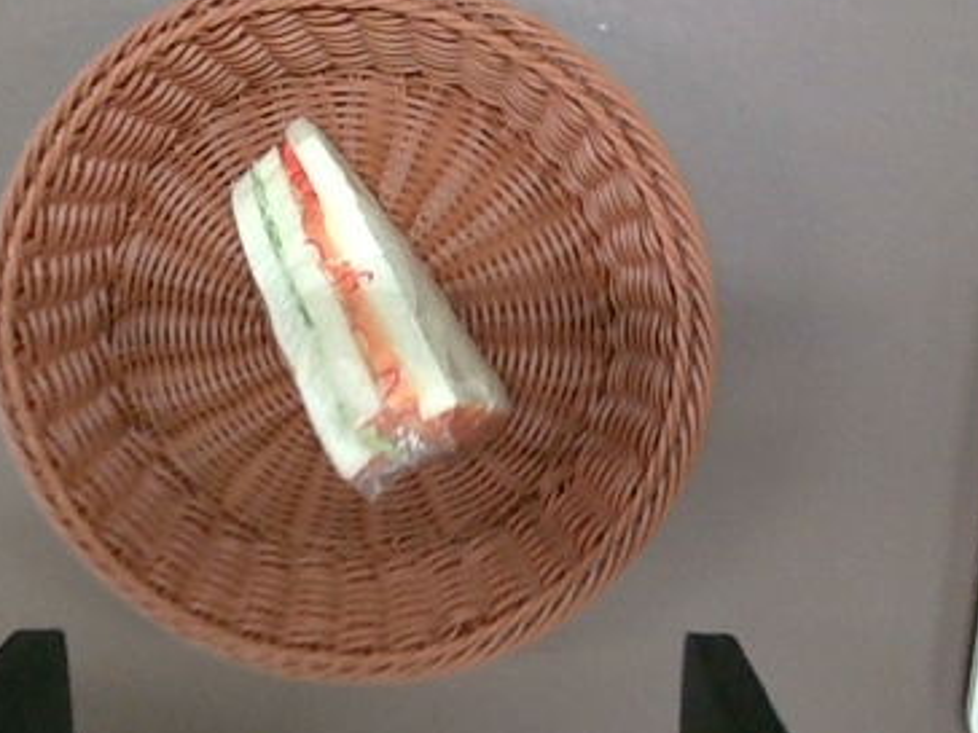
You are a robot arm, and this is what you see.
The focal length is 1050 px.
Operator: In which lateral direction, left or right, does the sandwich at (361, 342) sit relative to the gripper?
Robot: left
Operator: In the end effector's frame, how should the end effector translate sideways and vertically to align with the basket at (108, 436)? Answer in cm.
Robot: 14.1 to the left / 4.9 down
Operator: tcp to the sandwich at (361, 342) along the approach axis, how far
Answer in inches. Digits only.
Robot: 7.8
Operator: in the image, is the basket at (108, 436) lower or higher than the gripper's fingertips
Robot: higher
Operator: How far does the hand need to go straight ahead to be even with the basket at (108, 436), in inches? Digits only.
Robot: 11.4
